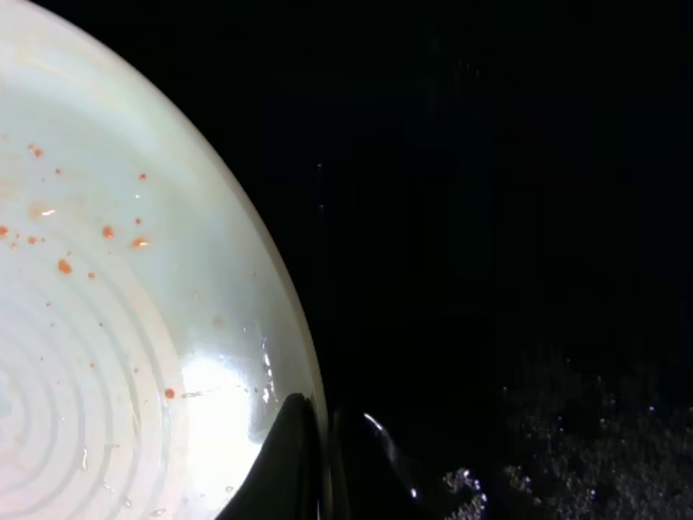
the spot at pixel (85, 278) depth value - 10.1 cm
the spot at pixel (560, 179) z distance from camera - 9.4 cm
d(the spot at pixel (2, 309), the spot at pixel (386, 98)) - 10.1 cm
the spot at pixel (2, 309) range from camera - 10.5 cm
